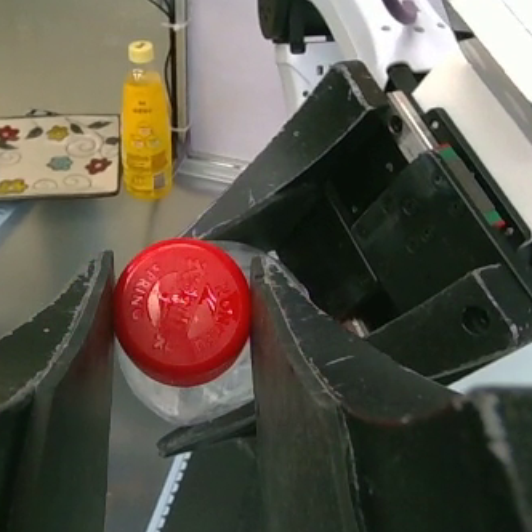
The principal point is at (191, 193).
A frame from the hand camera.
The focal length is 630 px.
### In inches, what is the displacement from the camera's optical center to the small bottle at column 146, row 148? Use the axes x forward, y left, z up.
(32.5, 2.3, 2.4)

